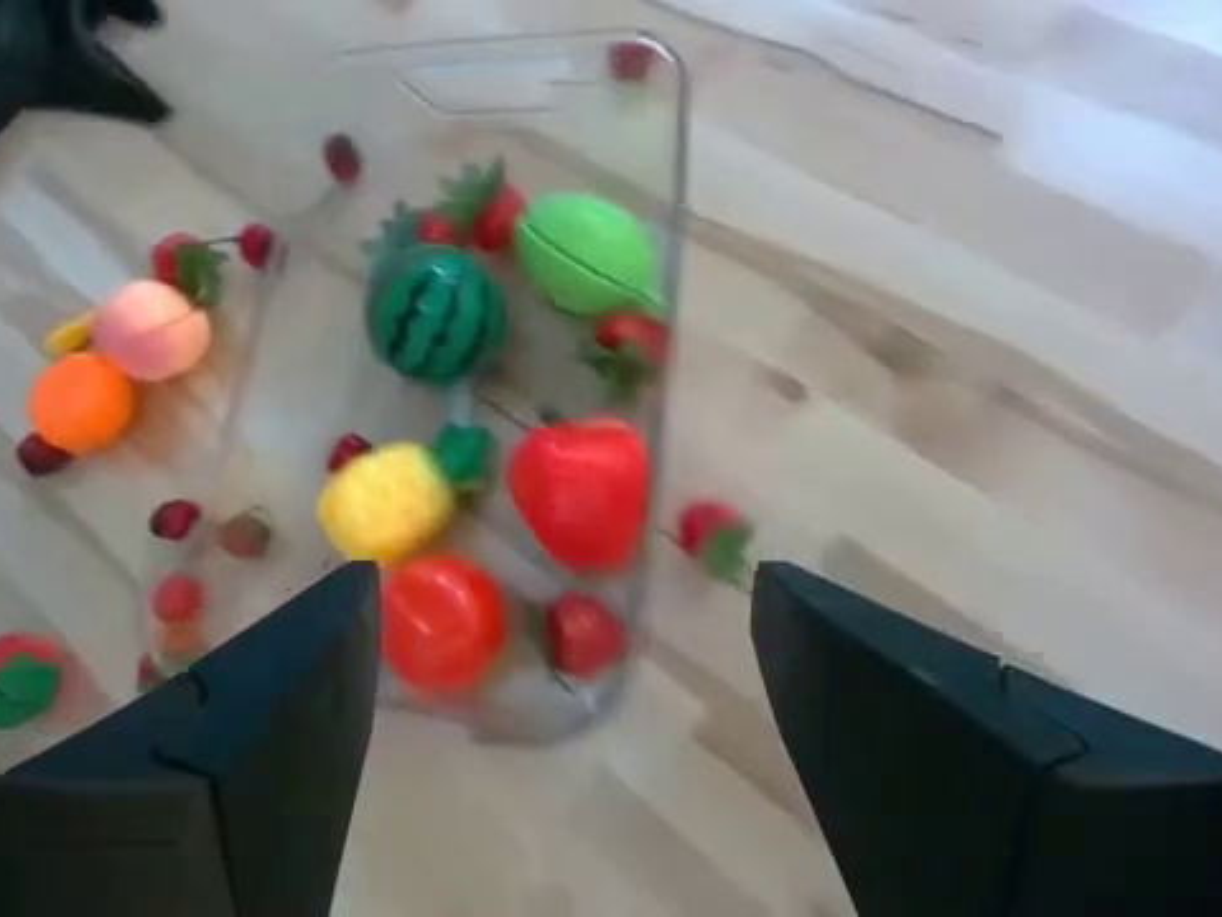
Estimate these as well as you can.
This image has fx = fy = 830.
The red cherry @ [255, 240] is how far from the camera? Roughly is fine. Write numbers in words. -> Four hundred forty-five millimetres.
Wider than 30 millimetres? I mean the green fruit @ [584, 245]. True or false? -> True.
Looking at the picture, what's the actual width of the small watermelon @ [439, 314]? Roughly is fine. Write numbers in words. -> Fifty-nine millimetres.
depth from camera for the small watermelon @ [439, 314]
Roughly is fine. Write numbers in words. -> Three hundred forty-seven millimetres.
